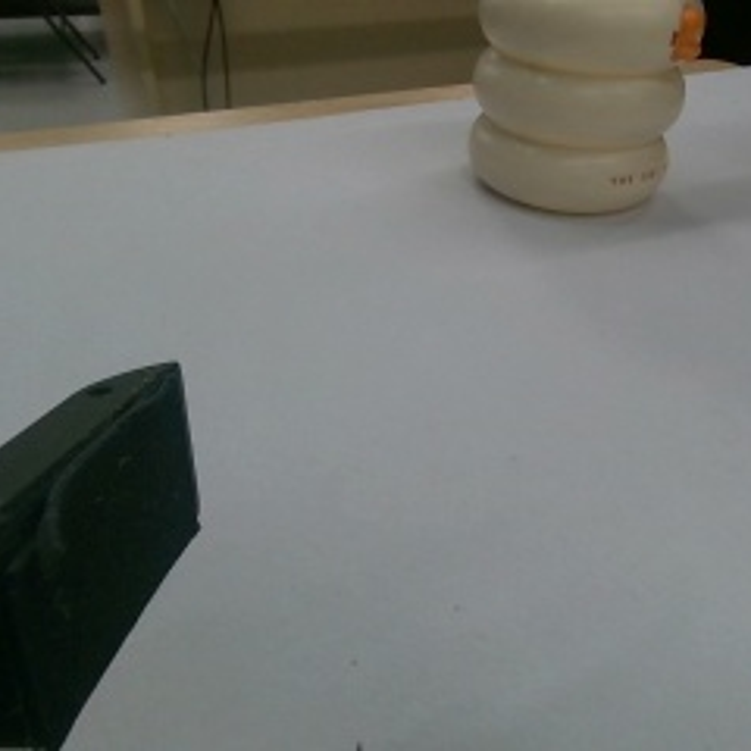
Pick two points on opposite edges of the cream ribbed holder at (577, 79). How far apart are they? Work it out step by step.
Real size ≈ 9.2 cm
Edge pixels: (483, 106), (680, 106)
Size in pixels = 680 − 483 = 197 px
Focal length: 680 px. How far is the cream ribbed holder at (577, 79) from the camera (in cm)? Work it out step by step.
Depth = focal length × real size / size in pixels = 680 × 9.2 / 197 = 31.8 cm
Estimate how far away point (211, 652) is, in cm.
14.6
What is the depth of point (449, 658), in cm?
14.8
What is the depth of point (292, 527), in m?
0.174
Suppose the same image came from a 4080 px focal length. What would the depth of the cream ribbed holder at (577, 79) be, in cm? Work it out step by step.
Depth = focal length × real size / size in pixels = 4080 × 9.2 / 197 = 190.5 cm
